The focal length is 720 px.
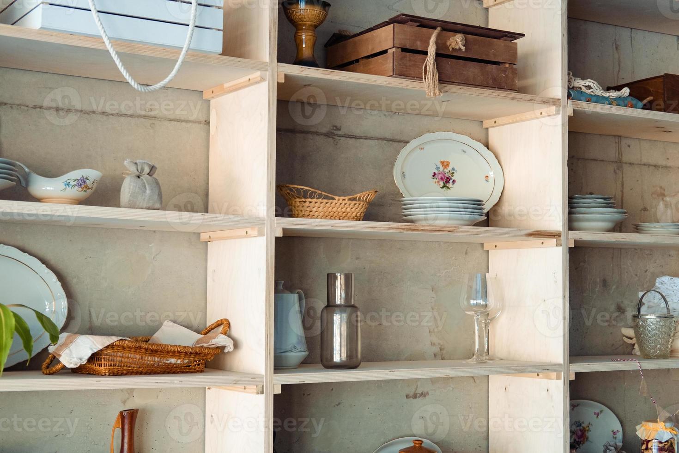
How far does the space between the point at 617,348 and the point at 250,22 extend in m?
1.80

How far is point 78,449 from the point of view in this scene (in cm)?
192

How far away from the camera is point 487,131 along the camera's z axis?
254 centimetres

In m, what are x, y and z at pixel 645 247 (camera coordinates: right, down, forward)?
(1.18, 0.08, 2.76)

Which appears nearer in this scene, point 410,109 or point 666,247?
point 410,109

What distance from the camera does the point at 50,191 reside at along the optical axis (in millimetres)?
1733

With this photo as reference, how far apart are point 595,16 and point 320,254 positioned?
1429 mm

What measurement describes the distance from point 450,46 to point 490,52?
0.15 metres

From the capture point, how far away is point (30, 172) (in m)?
1.75

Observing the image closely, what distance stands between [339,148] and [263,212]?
0.54m

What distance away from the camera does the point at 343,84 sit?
80.0 inches

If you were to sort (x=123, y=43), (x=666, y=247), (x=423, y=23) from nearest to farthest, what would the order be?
1. (x=123, y=43)
2. (x=423, y=23)
3. (x=666, y=247)

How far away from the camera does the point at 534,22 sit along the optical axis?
7.86ft

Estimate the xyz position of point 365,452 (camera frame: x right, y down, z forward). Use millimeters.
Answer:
(83, 717, 2285)

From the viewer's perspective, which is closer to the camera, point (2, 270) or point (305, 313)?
point (2, 270)

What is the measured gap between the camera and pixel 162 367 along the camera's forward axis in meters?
1.78

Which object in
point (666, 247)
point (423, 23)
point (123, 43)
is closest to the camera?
point (123, 43)

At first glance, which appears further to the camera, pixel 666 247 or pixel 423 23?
pixel 666 247

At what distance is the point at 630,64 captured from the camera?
9.29 ft

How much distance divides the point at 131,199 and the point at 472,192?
1155mm

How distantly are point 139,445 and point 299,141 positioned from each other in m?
1.01

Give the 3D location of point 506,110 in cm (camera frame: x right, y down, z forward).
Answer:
(54, -38, 234)

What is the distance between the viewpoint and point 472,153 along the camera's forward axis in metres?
2.44
